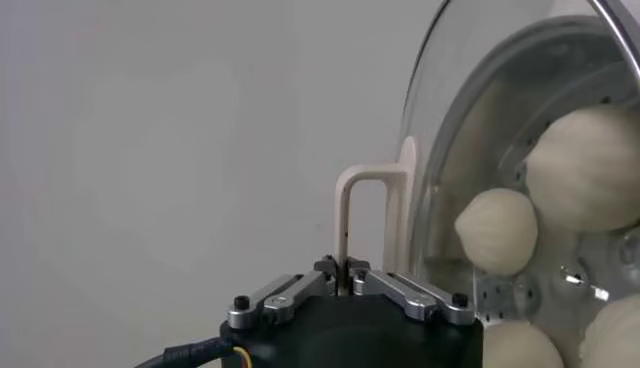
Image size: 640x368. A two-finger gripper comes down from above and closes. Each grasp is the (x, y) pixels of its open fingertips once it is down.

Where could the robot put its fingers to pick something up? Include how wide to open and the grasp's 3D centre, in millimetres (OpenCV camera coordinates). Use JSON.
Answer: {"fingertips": [[481, 274], [510, 183]], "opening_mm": 89, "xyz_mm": [154, 39, 293]}

